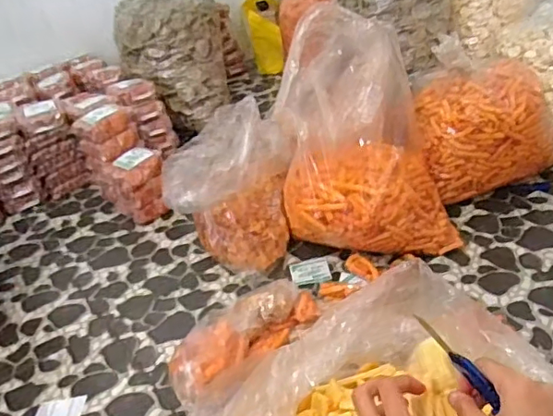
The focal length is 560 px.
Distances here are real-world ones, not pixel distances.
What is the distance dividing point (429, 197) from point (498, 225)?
209mm

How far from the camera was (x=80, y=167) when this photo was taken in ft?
6.081

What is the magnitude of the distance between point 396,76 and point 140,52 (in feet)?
3.177

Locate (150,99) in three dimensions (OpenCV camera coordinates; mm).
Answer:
(-381, -331, 1799)

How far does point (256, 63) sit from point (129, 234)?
3.618 ft

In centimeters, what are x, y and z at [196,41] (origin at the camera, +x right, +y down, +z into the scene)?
(-25.1, -53.4, 187.5)

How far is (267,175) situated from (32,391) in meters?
0.681

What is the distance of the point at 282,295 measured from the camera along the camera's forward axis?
45.58 inches

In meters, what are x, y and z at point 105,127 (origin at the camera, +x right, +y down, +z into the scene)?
(-0.461, -0.219, 1.619)

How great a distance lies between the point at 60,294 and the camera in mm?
1439

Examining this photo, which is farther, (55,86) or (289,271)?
(55,86)

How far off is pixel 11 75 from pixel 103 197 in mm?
649

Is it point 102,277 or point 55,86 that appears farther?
point 55,86

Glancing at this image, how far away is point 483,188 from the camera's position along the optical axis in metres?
1.368

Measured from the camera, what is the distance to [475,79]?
1.313 meters

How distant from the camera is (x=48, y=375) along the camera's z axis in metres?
1.207

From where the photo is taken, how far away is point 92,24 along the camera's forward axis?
7.049ft

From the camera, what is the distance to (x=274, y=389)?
1.784 feet

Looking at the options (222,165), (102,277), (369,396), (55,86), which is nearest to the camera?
(369,396)

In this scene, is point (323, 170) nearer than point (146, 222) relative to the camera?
Yes

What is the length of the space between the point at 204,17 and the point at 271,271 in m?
0.961

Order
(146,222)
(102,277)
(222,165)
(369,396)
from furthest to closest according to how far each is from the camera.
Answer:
(146,222)
(102,277)
(222,165)
(369,396)

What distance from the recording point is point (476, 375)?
0.390 meters
